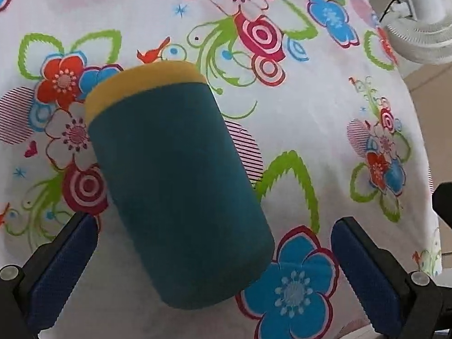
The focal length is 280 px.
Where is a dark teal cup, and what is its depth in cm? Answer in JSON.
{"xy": [180, 189], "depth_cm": 10.4}
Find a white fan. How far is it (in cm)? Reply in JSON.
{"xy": [429, 28], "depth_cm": 52.7}
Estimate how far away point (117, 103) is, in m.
0.111
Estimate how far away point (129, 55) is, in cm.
18.2
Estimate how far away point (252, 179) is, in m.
0.182
